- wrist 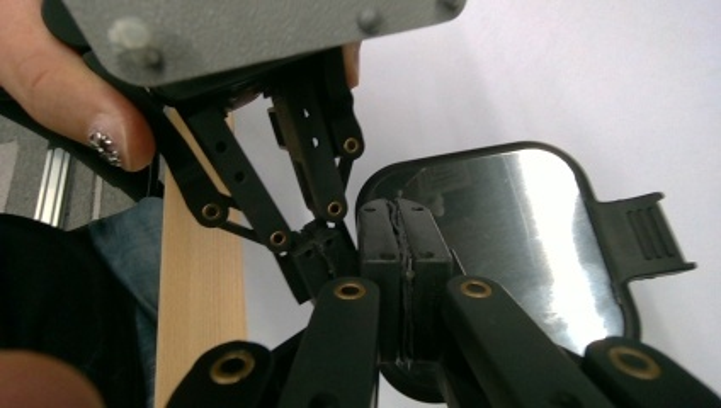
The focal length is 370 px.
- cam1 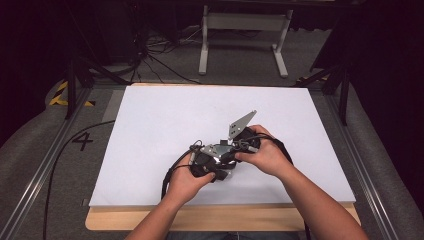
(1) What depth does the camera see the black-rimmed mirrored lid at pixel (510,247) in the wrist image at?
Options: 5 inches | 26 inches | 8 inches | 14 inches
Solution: 5 inches
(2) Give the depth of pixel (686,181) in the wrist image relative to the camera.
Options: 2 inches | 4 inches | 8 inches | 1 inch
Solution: 8 inches
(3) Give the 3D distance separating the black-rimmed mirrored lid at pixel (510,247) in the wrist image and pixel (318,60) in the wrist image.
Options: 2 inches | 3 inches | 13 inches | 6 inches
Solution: 3 inches
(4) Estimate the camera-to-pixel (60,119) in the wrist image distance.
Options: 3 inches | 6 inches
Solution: 3 inches
